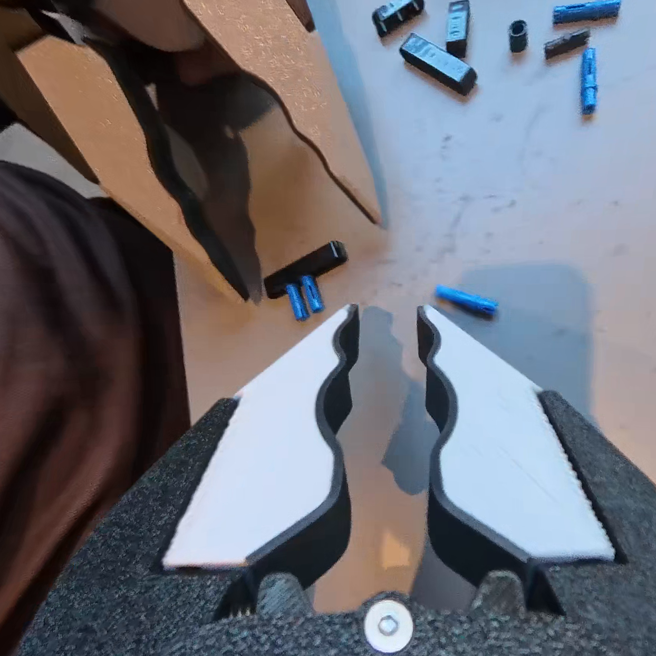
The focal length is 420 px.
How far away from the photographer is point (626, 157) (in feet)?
0.460

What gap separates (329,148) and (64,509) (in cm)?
22.1

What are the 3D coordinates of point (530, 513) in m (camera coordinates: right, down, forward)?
(0.034, 0.031, 0.063)

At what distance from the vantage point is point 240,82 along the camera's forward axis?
238 millimetres

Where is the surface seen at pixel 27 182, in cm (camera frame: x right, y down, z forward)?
(-18.4, -9.0, 31.2)

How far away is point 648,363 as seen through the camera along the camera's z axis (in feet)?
0.404

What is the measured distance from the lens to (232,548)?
65 millimetres

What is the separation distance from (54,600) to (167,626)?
0.67 inches

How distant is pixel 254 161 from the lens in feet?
0.726

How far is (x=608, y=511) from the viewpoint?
6.1cm

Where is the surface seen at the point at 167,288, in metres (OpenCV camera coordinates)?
(-0.106, -0.025, 0.322)

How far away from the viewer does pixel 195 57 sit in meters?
0.205

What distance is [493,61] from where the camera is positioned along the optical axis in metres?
0.173

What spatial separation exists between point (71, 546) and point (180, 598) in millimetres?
229

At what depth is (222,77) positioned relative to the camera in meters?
0.245
